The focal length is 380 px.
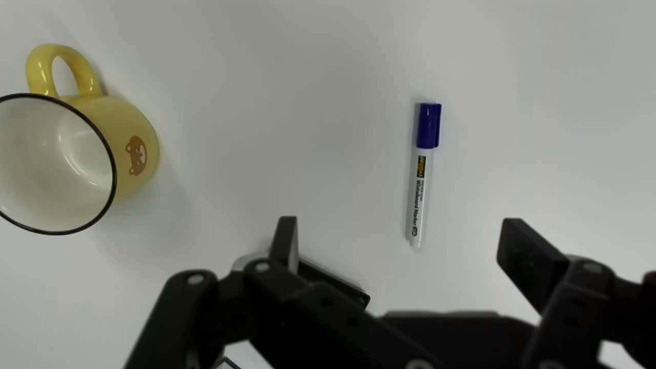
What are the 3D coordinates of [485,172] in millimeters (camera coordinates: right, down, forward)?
(142, -13, 343)

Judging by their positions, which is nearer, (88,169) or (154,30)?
(154,30)

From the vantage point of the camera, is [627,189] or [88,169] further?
[627,189]

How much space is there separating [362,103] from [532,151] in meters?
0.159

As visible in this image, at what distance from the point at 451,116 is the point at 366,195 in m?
0.103

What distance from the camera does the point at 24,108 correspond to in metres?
0.251

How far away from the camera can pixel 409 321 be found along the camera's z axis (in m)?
0.096

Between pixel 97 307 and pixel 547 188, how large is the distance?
451 mm

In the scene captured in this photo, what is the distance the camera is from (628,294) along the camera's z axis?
0.111 meters

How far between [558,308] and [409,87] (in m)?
0.257

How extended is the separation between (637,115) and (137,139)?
0.420 meters

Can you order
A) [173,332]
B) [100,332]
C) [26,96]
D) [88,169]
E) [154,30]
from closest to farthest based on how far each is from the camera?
1. [173,332]
2. [26,96]
3. [154,30]
4. [88,169]
5. [100,332]

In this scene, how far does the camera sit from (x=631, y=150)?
0.339 m

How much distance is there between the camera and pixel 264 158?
336mm

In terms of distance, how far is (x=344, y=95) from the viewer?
32.1 cm

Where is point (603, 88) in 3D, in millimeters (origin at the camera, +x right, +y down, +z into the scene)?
(234, -84, 322)

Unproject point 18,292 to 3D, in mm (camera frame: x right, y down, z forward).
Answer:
(-306, 105, 370)

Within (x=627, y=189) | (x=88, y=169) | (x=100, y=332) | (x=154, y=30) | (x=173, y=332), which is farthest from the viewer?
(x=100, y=332)

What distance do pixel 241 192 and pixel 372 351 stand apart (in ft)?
0.941

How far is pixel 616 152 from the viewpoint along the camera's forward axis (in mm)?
339

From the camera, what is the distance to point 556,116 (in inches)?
12.93

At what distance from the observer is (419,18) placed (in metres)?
0.304

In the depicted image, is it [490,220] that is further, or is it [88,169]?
[490,220]
